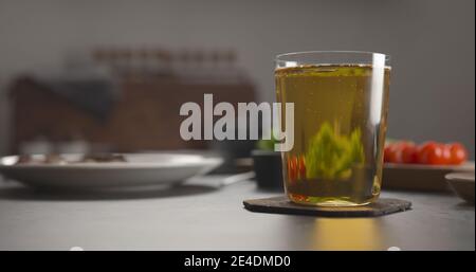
Operator: Estimate, in the real 3D scene, the distance from the clear glass tumbler @ (334, 125) to the red tomato @ (431, 153). [meters]
Robot: 0.373 m
Operator: I need to know which of the dark bowl @ (268, 169) and the black slate coaster is farther from the camera.
Robot: the dark bowl
Operator: Out of the red tomato @ (431, 153) and the clear glass tumbler, which is closer in?
Robot: the clear glass tumbler
